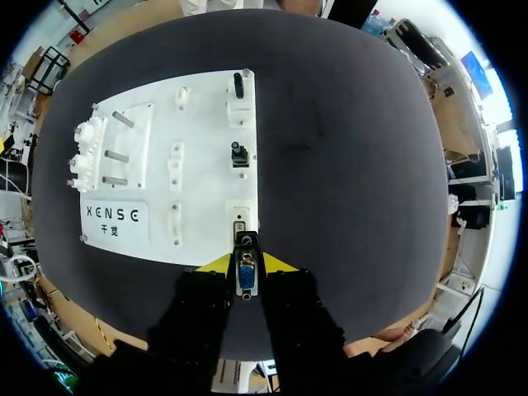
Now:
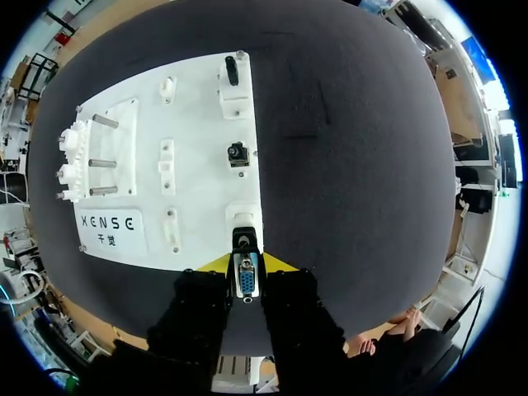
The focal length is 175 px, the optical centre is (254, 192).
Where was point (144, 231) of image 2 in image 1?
[148, 223]
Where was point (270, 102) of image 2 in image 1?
[270, 116]
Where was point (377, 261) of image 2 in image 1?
[369, 267]
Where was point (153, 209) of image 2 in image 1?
[159, 203]
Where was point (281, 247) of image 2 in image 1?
[278, 247]
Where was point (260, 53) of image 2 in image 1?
[263, 71]
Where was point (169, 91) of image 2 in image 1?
[183, 99]
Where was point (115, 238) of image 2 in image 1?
[119, 228]
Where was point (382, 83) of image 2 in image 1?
[374, 100]
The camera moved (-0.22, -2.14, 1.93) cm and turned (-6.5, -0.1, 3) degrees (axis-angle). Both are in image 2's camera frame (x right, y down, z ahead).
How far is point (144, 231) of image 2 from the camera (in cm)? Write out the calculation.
Same point in image 1: (148, 223)
Lens distortion: too large to triangulate
Depth ≈ 17.2 cm
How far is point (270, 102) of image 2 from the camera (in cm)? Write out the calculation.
Same point in image 1: (270, 116)
Lens distortion: too large to triangulate
Depth ≈ 17.2 cm
